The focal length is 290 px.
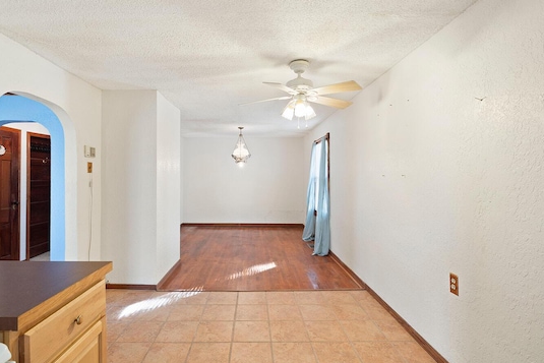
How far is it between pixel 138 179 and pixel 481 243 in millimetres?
3131

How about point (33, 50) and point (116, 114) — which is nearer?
point (33, 50)

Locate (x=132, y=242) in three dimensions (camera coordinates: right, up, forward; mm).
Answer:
(-1610, -699, 3246)

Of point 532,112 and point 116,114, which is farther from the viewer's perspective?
point 116,114

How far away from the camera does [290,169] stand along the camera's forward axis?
7599mm

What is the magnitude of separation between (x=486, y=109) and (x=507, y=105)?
0.14 meters

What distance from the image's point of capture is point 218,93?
3.40m

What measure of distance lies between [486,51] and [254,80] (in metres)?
1.92

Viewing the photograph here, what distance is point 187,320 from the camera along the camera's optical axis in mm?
2604

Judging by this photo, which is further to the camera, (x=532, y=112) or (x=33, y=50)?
(x=33, y=50)

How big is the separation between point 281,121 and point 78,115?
3289 millimetres

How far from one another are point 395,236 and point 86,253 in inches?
122

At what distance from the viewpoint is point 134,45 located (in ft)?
6.90

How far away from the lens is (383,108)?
2.90m

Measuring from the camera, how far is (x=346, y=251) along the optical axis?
13.5 feet

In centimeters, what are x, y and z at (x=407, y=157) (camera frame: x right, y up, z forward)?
(112, 21, 249)

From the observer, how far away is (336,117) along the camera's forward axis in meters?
4.54

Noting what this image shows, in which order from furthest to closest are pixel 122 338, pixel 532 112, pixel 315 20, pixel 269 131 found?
pixel 269 131 > pixel 122 338 > pixel 315 20 > pixel 532 112

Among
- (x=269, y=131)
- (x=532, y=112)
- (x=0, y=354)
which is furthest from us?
(x=269, y=131)

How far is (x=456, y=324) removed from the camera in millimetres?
1926

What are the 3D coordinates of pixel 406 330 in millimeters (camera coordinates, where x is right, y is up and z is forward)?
(1102, -1238, 2504)

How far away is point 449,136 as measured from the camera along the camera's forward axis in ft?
6.46

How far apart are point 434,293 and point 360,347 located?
69 cm
